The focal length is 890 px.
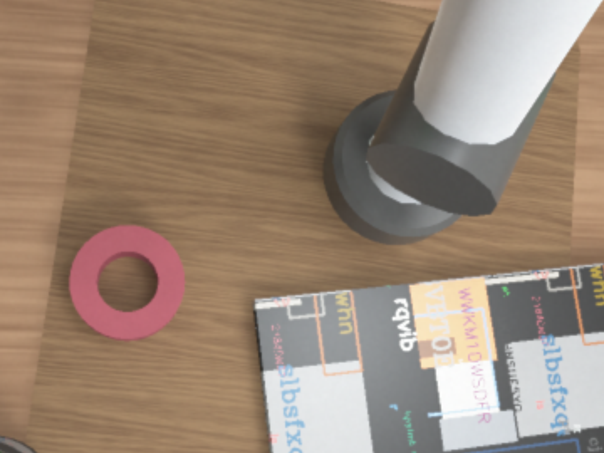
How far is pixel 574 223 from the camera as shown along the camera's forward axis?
0.533m

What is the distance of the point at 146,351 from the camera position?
472mm

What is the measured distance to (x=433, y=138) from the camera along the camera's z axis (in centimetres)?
37.5

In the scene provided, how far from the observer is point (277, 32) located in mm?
520

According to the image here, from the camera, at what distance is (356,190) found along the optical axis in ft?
1.554

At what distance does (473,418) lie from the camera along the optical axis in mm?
486

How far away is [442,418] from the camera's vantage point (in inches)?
19.01

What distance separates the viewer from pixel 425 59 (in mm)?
360

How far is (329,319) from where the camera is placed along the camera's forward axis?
482 millimetres
